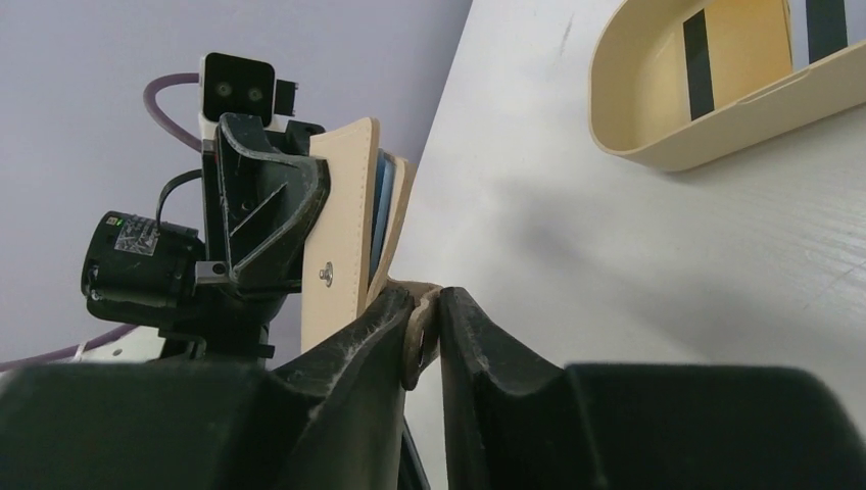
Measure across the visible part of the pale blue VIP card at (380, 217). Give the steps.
True span: about 3.4 cm
Endpoints: (375, 272), (387, 158)
Span in the image = sqrt((387 - 375)^2 + (272 - 158)^2) = 115 px
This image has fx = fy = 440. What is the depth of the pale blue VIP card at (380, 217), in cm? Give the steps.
Depth = focal length * true span / span in the image = 440 * 3.4 / 115 = 13.0 cm
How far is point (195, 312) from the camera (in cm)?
29.5
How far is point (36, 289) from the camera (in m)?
0.603
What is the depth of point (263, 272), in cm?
20.3
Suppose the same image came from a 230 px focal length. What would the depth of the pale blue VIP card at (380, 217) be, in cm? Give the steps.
Depth = focal length * true span / span in the image = 230 * 3.4 / 115 = 6.8 cm
